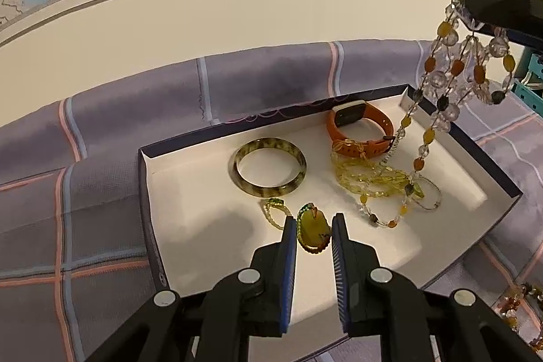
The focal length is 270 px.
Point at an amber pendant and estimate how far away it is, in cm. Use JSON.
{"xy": [313, 234], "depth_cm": 12.1}
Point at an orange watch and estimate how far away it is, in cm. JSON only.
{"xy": [383, 120], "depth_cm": 27.9}
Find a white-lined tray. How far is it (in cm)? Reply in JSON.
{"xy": [186, 204], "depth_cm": 19.7}
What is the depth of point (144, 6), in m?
0.21
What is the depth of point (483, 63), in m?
0.10
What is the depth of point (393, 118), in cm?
30.7
